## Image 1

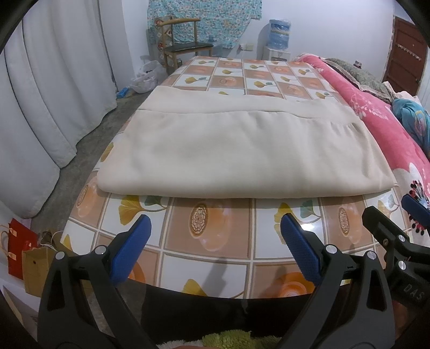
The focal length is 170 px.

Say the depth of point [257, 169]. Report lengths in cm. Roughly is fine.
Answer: approximately 18 cm
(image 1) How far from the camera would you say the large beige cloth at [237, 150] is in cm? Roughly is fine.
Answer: approximately 20 cm
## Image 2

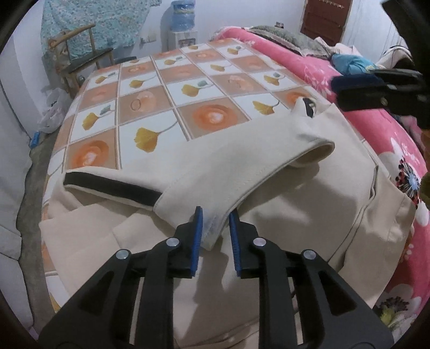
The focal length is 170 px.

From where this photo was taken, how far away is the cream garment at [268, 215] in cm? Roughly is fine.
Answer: approximately 15 cm
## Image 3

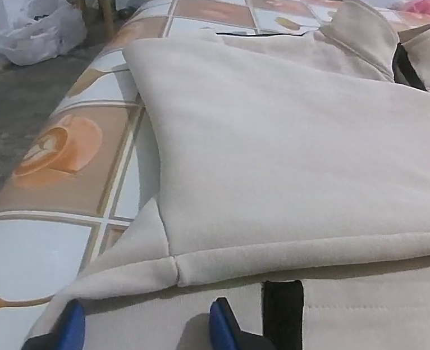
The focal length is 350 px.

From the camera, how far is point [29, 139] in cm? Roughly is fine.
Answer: approximately 94 cm
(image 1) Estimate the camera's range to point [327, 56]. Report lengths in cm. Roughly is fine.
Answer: approximately 137 cm
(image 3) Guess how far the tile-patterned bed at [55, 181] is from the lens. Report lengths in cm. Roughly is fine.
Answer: approximately 17 cm
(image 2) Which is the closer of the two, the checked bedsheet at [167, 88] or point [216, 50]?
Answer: the checked bedsheet at [167, 88]
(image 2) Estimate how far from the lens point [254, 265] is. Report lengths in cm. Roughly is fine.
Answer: approximately 7 cm
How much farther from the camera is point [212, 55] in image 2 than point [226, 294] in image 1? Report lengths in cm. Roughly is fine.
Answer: 26 cm
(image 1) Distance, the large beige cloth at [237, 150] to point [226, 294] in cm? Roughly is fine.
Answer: approximately 17 cm
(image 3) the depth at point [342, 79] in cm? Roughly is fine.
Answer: approximately 24 cm
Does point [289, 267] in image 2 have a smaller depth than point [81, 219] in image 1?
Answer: yes
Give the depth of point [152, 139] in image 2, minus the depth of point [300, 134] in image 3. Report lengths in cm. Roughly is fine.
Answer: 3 cm
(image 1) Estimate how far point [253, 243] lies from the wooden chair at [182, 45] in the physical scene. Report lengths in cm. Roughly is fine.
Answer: approximately 176 cm
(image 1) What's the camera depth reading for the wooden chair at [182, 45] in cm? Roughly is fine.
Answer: approximately 126 cm
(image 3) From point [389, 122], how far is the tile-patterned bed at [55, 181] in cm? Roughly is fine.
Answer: approximately 21 cm
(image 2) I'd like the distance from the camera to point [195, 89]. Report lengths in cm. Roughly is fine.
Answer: approximately 29 cm
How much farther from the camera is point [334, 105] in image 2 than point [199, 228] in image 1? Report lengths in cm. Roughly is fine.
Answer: 7 cm
